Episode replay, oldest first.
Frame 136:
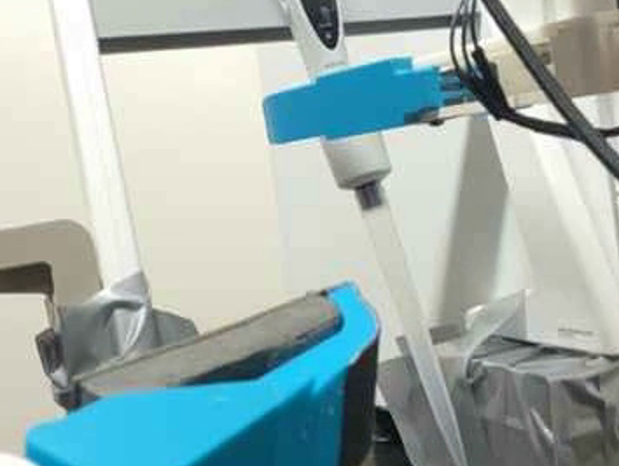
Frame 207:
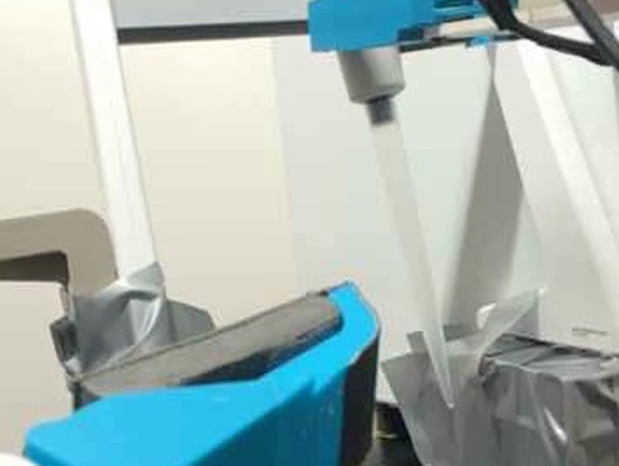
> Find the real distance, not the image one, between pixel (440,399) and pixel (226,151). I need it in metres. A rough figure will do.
0.59 meters
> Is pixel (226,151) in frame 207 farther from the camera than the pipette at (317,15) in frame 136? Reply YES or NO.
YES
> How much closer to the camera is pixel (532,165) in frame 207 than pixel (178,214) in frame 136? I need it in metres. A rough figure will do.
0.54 meters
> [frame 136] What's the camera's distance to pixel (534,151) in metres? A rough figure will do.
0.48 meters
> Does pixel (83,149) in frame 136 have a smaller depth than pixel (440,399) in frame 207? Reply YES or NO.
YES
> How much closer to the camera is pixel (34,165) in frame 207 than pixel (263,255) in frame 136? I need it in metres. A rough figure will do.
0.14 meters
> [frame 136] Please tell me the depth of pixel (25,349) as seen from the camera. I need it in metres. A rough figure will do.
1.02 meters
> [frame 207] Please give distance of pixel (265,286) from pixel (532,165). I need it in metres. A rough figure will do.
0.62 meters
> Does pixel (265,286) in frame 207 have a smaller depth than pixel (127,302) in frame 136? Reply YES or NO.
NO
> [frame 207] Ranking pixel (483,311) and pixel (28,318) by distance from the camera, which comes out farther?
pixel (28,318)
